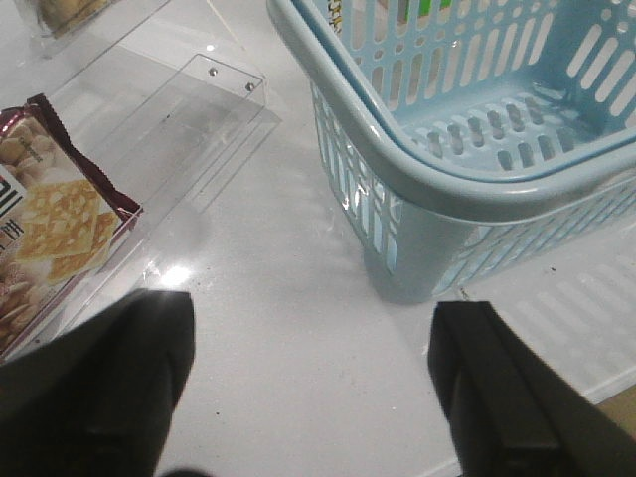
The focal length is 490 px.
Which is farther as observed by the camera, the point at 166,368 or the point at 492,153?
the point at 492,153

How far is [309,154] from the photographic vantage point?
0.453m

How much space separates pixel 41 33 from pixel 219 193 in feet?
0.577

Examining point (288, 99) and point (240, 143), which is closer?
point (240, 143)

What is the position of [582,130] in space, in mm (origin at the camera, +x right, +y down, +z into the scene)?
(244, -79, 454)

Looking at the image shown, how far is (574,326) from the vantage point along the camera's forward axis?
1.177ft

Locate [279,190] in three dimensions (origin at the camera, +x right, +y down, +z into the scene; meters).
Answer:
(-0.035, -0.023, 0.430)

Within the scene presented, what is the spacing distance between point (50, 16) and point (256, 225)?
0.215 meters

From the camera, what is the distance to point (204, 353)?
34.9cm

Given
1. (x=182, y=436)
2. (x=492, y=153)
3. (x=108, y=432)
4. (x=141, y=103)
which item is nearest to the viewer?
(x=108, y=432)

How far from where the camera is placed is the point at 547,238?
1.137 ft

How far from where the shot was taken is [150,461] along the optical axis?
0.083 m

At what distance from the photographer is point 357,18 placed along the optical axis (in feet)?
1.193

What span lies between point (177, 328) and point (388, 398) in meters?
0.262

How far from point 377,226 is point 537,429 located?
266mm

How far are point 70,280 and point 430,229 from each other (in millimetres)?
260

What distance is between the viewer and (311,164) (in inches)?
17.55

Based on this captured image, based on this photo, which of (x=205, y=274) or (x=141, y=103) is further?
(x=141, y=103)

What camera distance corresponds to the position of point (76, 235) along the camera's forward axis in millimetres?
348

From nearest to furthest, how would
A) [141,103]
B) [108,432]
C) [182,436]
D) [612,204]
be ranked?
[108,432], [182,436], [612,204], [141,103]

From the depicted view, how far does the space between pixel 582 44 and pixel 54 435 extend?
1.641ft

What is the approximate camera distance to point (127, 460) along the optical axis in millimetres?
72

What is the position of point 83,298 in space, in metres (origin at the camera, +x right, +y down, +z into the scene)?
(-0.175, 0.061, 0.366)
